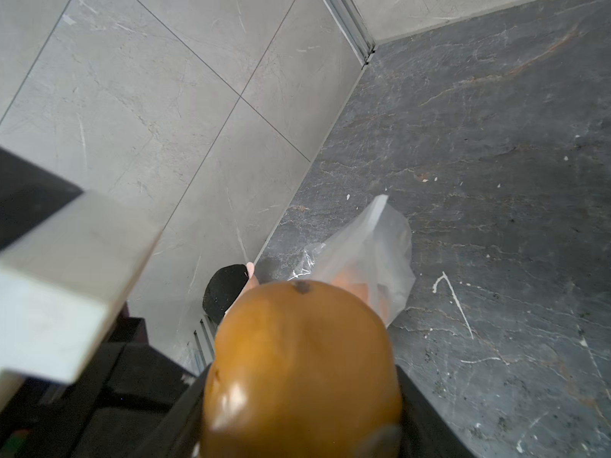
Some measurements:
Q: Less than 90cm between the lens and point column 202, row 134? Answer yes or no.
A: yes
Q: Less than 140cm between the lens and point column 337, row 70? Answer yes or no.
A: yes
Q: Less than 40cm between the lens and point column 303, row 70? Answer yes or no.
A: no
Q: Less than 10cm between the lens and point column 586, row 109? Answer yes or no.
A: no
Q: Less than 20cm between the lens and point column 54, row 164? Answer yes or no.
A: no
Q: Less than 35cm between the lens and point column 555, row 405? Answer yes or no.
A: yes
